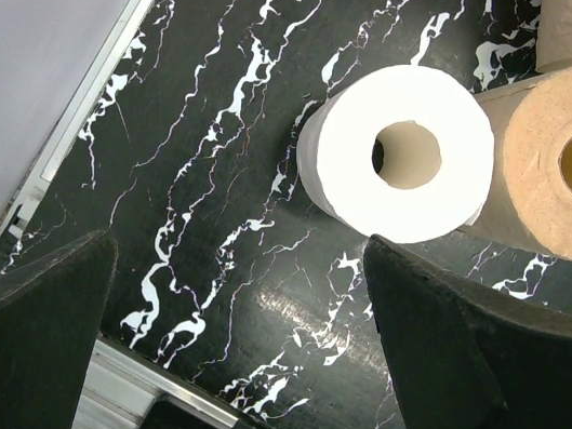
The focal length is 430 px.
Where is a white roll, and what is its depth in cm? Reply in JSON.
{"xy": [401, 156], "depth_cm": 29.5}
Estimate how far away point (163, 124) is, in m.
0.34
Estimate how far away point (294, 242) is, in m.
0.35
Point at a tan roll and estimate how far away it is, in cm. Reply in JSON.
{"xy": [553, 173], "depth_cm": 23.9}
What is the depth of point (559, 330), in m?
0.07
